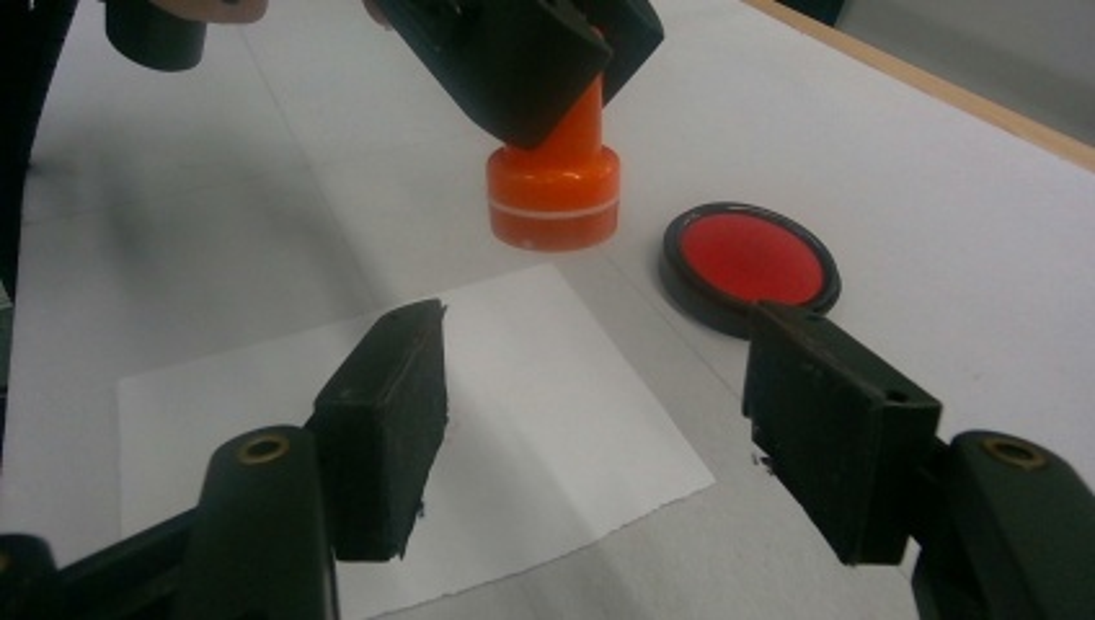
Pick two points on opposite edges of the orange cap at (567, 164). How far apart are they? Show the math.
Actual size ≈ 2.5 cm
Endpoints: (489, 164), (618, 164)
Size in the image = 618 − 489 = 129 px
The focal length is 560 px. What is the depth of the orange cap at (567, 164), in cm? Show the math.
Distance = focal length × actual size / size in the image = 560 × 2.5 / 129 = 10.9 cm
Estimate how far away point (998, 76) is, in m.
1.310
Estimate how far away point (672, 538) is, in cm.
15.1
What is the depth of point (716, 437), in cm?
17.5
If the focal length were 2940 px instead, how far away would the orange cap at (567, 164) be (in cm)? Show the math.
Distance = focal length × actual size / size in the image = 2940 × 2.5 / 129 = 57.0 cm
